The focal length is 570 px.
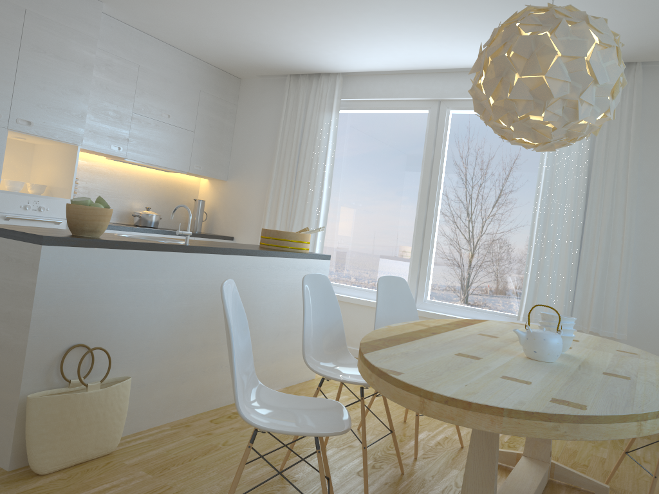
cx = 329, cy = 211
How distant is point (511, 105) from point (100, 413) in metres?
2.18

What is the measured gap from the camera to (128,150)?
511 cm

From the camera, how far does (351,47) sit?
4.84m

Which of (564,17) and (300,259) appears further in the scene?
(300,259)

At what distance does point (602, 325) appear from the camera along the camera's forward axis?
4.27 m

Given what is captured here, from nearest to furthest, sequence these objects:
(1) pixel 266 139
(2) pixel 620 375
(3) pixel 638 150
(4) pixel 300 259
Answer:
(2) pixel 620 375
(4) pixel 300 259
(3) pixel 638 150
(1) pixel 266 139

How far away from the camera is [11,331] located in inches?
92.8

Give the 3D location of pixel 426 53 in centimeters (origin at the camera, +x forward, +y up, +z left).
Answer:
(474, 131, -81)

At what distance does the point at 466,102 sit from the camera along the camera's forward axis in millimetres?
5112

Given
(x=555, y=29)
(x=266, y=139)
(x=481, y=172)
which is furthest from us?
(x=266, y=139)

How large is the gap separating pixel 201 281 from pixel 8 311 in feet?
3.27

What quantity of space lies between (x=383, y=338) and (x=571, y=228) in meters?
2.77

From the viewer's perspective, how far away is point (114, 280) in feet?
8.68

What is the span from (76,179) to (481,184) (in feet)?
11.4

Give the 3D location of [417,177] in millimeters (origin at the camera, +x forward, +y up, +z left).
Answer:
(5307, 310, -819)

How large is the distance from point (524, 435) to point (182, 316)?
2.06 meters

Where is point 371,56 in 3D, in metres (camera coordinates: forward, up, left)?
(5.01, 1.36, -0.37)

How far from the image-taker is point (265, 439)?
2.98m

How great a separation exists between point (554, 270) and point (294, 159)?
106 inches

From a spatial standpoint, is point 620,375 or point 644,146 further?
point 644,146

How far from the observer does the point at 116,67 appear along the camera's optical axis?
4.92 metres

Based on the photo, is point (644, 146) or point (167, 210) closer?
point (644, 146)

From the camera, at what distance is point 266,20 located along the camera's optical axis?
14.6 ft
